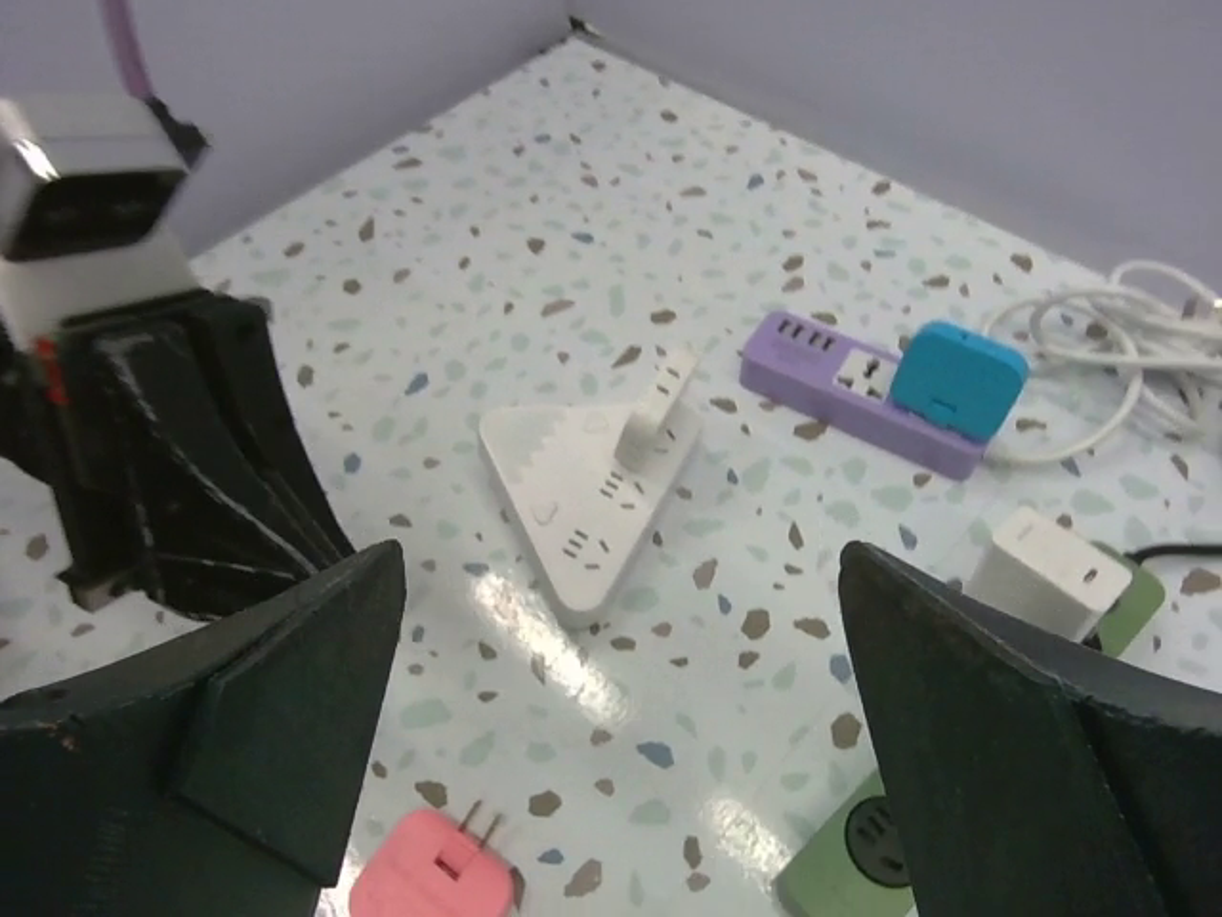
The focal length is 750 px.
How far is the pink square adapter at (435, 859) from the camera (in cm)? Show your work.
Actual span ≈ 6.1 cm
Edges: (371, 859), (503, 859)
Span in pixels = 503 - 371 = 132 px
Distance = focal length · actual span / span in pixels = 750 · 6.1 / 132 = 34.7 cm
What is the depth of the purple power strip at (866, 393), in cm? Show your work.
Actual span ≈ 5.6 cm
Edges: (850, 432), (885, 352)
Span in pixels = √((885 - 850)² + (432 - 352)²) = 87 px
Distance = focal length · actual span / span in pixels = 750 · 5.6 / 87 = 48.3 cm
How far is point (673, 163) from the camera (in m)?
0.644
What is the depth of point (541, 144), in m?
0.672
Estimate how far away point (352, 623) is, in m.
0.121
